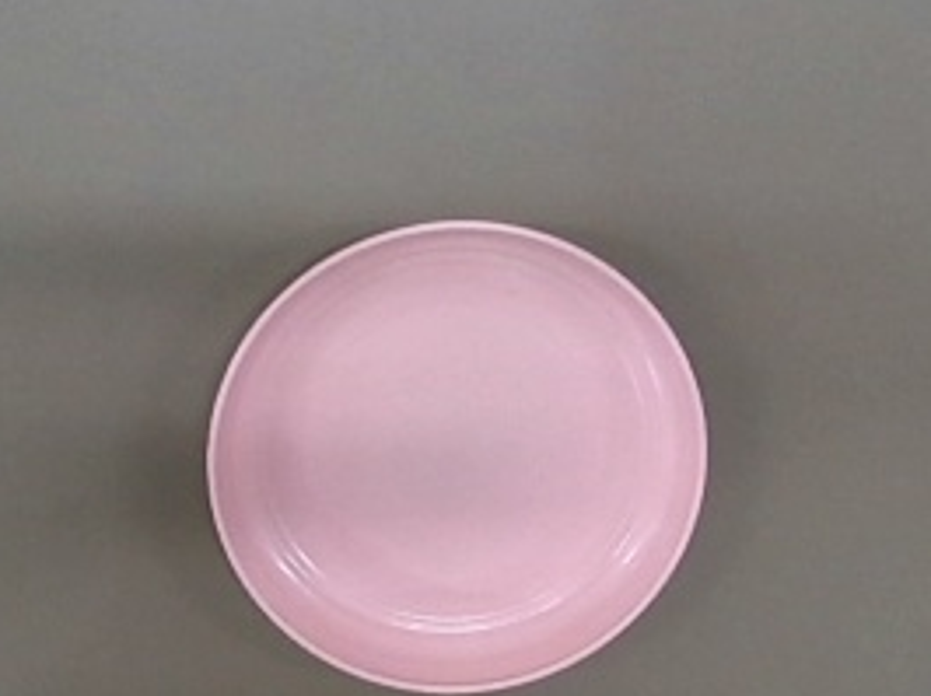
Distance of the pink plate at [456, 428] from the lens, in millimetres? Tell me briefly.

The pink plate at [456, 428] is at a depth of 558 mm.

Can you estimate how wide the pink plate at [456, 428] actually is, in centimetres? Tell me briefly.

Side to side, the width of the pink plate at [456, 428] is about 19.6 cm.

